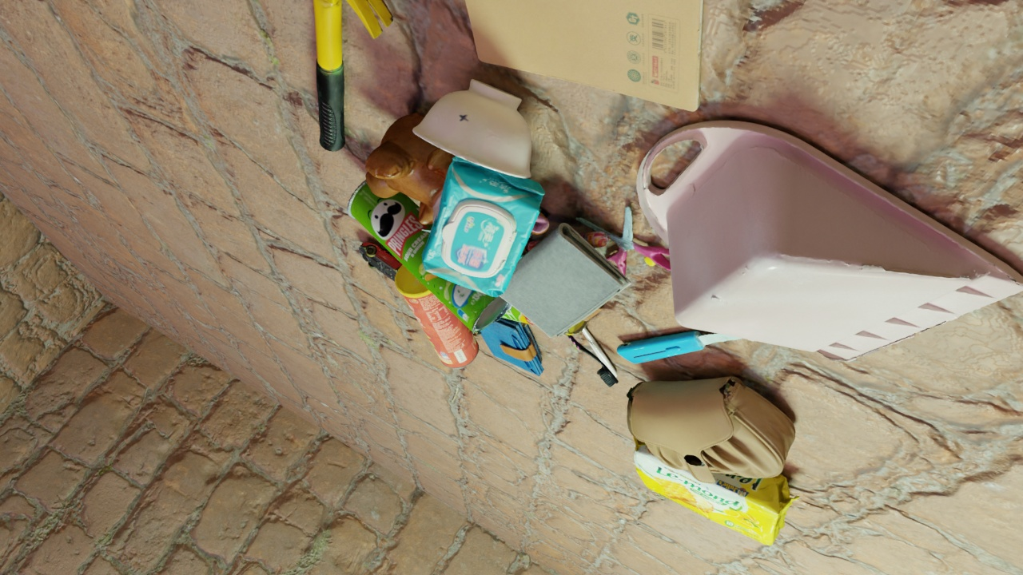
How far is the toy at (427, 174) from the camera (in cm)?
78.6
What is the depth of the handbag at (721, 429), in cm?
93.4
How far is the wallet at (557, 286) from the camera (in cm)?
81.0
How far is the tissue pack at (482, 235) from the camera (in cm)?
71.3
